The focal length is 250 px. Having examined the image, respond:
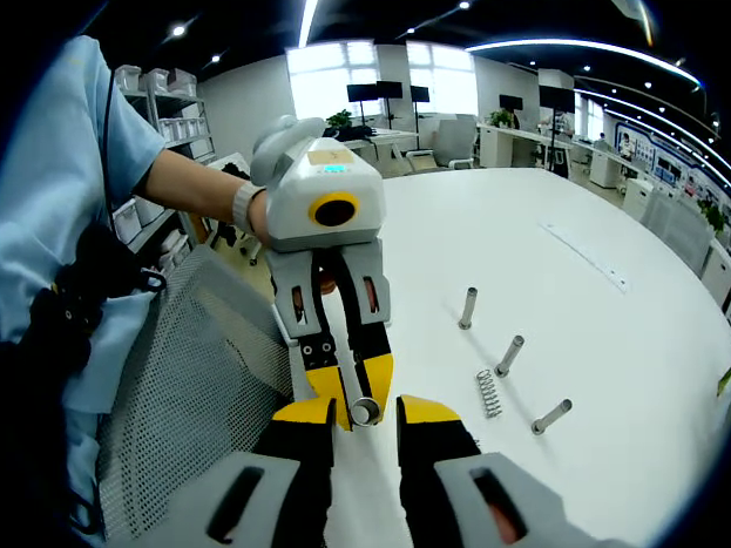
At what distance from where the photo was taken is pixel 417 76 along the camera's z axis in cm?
362.1

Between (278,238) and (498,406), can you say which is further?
(498,406)

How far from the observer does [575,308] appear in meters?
0.28

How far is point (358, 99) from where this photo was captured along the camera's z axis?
3.55 metres

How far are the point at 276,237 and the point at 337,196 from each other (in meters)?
0.05

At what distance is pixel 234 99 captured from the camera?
10.723ft

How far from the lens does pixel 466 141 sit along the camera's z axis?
2.14m

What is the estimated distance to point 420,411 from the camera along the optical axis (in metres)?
0.09

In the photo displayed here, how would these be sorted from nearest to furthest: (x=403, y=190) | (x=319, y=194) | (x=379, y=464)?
(x=319, y=194), (x=379, y=464), (x=403, y=190)

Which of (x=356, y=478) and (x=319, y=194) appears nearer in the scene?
(x=319, y=194)

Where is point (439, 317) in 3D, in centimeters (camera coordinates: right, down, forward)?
(9.8, 5.7, 31.4)

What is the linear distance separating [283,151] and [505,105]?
19.658 feet

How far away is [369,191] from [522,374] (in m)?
0.26

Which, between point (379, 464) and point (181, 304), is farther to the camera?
point (181, 304)

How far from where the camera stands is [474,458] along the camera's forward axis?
0.05m

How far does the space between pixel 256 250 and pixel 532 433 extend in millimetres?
2271

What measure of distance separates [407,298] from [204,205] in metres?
0.29

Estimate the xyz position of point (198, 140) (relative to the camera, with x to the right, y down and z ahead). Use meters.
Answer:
(-2.077, -1.694, 2.245)

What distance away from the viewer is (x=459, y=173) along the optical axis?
2.742 ft

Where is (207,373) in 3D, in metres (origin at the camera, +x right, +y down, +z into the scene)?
(-0.167, 0.103, 0.207)

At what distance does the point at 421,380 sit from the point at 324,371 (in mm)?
144

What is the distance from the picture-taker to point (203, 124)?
2.33 metres

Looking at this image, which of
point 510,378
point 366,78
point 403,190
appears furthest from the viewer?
point 366,78
